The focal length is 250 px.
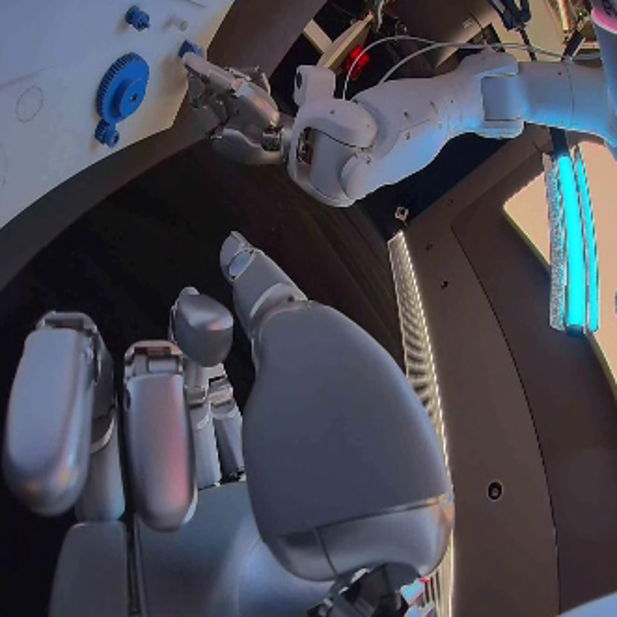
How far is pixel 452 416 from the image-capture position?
55.31 inches

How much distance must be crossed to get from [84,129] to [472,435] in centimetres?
176.1

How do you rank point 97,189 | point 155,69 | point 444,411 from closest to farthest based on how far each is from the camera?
point 155,69
point 97,189
point 444,411

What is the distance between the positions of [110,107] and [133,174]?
0.19 meters

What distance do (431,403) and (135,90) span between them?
1789 millimetres

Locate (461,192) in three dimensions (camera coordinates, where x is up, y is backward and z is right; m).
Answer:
(1.041, -2.510, 1.742)

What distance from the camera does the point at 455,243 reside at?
2.21 metres

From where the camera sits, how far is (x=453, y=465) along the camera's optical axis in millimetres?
1217

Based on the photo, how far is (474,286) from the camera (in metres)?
1.82

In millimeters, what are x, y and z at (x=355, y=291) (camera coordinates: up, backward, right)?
(80, -1485, 276)

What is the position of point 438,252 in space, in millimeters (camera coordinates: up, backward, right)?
(443, -2307, 1280)

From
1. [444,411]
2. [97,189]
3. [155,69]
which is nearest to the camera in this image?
[155,69]

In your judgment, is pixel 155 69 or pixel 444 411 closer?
pixel 155 69

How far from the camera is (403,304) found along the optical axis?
2.24 metres

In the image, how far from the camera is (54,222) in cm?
18.8

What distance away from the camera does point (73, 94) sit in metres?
0.12

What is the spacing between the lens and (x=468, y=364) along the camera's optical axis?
1518 mm

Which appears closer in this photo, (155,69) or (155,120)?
(155,69)

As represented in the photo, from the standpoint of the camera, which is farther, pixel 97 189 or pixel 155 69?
pixel 97 189

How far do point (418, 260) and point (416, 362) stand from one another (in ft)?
3.35

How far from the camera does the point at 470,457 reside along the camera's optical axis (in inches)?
46.58

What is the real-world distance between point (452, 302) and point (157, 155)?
6.886ft

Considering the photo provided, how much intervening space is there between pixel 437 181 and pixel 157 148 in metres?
3.04
